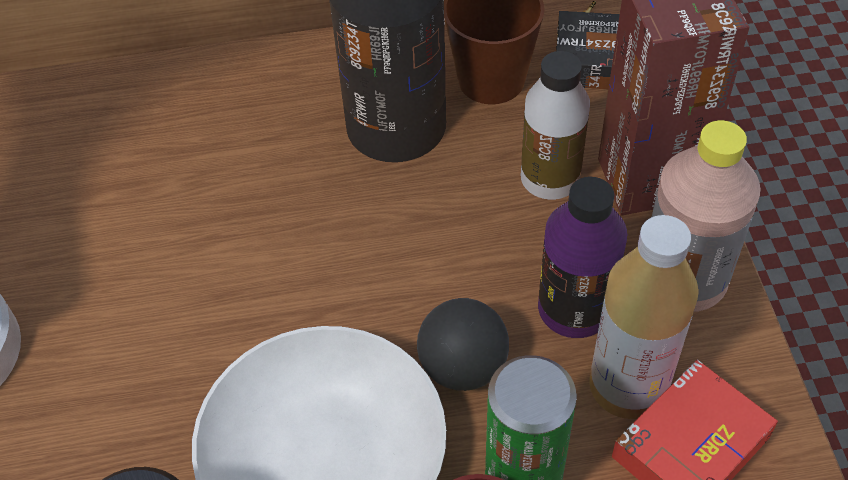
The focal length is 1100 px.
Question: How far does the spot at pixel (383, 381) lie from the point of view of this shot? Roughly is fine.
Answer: ~80 centimetres

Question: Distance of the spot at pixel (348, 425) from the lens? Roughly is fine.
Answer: ~79 centimetres

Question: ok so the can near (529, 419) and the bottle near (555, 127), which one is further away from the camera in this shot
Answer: the bottle

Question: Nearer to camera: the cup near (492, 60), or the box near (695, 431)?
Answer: the box

